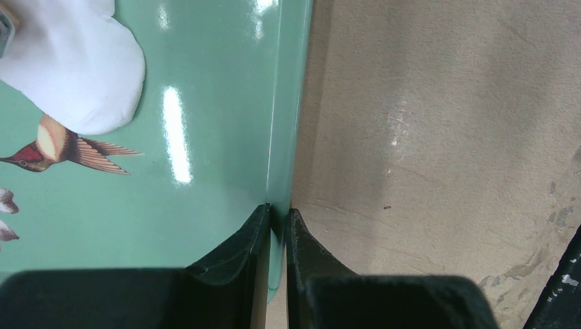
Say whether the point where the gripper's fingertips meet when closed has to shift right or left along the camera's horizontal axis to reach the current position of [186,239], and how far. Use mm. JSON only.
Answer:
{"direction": "left", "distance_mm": 50}

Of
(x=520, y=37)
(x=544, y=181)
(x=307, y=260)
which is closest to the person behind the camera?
(x=307, y=260)

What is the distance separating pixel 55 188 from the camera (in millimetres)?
145

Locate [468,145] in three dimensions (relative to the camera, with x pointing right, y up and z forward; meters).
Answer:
(0.082, 0.010, 0.138)

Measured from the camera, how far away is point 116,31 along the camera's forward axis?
0.385 feet

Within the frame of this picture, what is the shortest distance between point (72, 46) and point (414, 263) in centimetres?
19.6

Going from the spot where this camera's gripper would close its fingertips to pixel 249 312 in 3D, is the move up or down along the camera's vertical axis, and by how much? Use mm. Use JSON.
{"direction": "down", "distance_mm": 17}

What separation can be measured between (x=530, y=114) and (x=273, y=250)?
5.50 inches

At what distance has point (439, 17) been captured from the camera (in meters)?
0.116

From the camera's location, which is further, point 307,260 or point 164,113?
point 164,113

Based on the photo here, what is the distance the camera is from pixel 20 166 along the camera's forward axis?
0.461ft

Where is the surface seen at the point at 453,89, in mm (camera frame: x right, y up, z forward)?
(70, 34, 128)

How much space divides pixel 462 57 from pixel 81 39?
157 millimetres

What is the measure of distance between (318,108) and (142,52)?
7.7cm

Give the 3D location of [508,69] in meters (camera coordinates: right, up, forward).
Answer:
(0.091, 0.042, 0.124)

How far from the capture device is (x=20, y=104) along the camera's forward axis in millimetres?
129

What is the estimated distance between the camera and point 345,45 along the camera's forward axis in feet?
0.397

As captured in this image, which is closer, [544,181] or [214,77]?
[214,77]

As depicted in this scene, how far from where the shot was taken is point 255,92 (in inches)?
5.01

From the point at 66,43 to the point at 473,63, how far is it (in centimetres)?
16.8

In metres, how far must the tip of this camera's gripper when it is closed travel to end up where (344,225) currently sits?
0.036

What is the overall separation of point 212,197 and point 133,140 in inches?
1.75

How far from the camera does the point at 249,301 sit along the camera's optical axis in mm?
81

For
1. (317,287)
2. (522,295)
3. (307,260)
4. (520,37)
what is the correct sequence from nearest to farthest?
(317,287) < (307,260) < (520,37) < (522,295)

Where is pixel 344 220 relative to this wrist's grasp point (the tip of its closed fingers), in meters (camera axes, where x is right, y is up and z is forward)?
(0.034, -0.004, 0.008)

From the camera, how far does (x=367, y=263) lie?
0.168 meters

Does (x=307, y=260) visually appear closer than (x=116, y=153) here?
Yes
